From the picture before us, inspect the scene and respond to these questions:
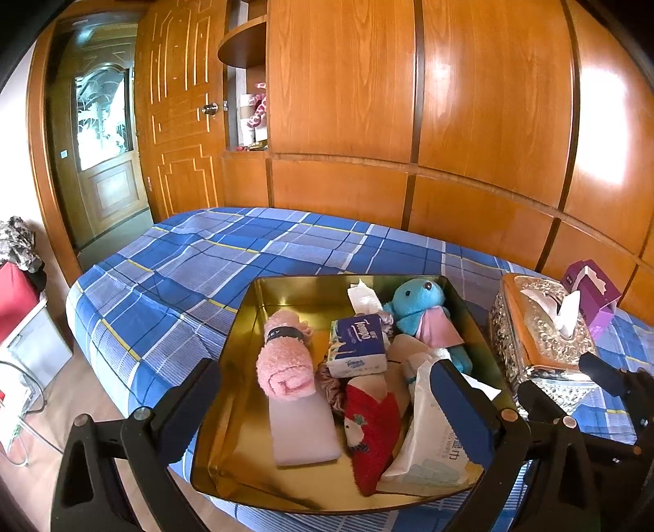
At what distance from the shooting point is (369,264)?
0.45 metres

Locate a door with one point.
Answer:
[106,143]

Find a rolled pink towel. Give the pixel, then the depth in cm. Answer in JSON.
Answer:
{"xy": [284, 360], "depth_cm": 20.7}

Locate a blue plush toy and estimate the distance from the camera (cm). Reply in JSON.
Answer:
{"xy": [421, 307], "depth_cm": 28.9}

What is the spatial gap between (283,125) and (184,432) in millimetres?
680

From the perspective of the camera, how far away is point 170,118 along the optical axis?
104.5cm

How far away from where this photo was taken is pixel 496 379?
0.20 m

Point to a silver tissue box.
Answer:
[540,332]

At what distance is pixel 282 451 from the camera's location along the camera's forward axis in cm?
17.4

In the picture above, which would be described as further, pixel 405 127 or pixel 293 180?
pixel 293 180

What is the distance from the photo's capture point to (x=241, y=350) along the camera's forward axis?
0.28m

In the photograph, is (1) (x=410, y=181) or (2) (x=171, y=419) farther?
(1) (x=410, y=181)

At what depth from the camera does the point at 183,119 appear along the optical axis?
1031mm

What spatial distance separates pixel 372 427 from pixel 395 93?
0.59 meters

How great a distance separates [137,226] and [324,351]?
10.743 ft

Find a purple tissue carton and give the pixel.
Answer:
(593, 291)

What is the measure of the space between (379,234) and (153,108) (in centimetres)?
168.5

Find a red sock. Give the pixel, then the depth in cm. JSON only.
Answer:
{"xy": [374, 434], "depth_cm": 17.8}

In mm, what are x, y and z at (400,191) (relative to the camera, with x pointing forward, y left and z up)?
(543, -179, 221)

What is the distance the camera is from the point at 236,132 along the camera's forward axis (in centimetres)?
108.8

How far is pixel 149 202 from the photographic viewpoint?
1555 millimetres

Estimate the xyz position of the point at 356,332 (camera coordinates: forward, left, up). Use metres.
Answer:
(0.242, -0.031, -0.046)

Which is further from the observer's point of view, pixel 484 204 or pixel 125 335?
pixel 484 204
